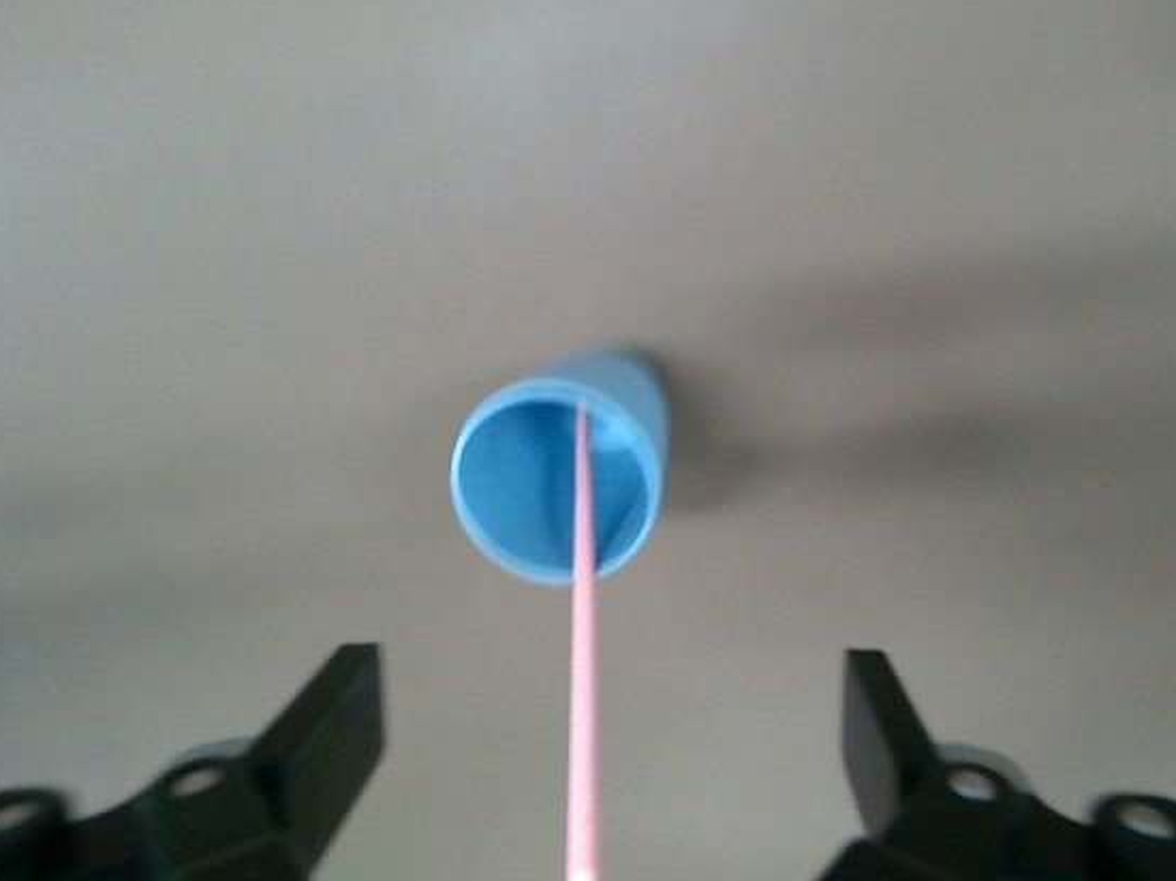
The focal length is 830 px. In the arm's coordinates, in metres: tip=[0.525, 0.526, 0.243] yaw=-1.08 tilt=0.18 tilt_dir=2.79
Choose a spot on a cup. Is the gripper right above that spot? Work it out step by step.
Cup: at (559, 477)
Spot straight below the gripper: (717, 378)
Error right in the picture ≈ -0.076 m
Error up in the picture ≈ -0.046 m
Picture right, in the arm's axes = (cos(yaw), sin(yaw)) = (cos(-1.08), sin(-1.08)) = (0.471, -0.882)
Picture up, in the arm's axes = (-sin(yaw), cos(yaw)) = (0.882, 0.471)
Move = error right × picture right + error up × picture up = -0.076 × (0.471, -0.882) + (-0.046) × (0.882, 0.471) = (-0.076, 0.045) m
Target = tip + move = (0.525, 0.526) + (-0.076, 0.045) = (0.449, 0.571) m
Distance to move = √((-0.076)² + 0.045²) = 0.088 m
Lined up (within 0.02 m)? 0.088 ≥ 0.02, so no
